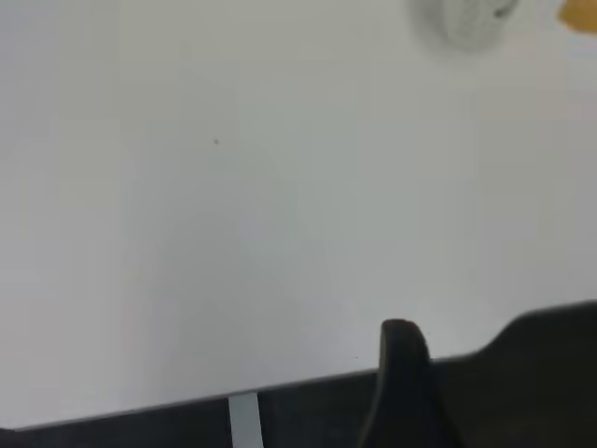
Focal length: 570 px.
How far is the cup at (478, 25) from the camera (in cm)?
55.2
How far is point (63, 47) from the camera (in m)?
0.61
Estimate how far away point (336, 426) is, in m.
1.37
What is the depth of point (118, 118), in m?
0.57
